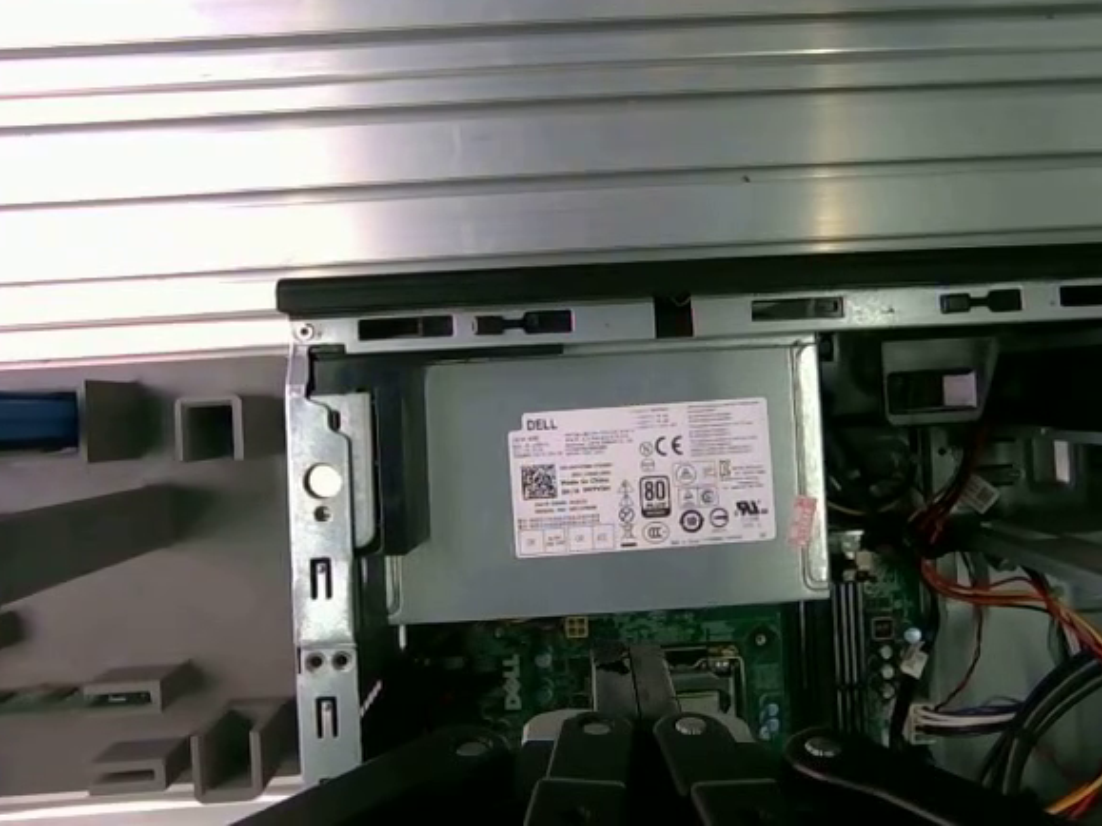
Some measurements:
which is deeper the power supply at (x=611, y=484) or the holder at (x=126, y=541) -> The holder is deeper.
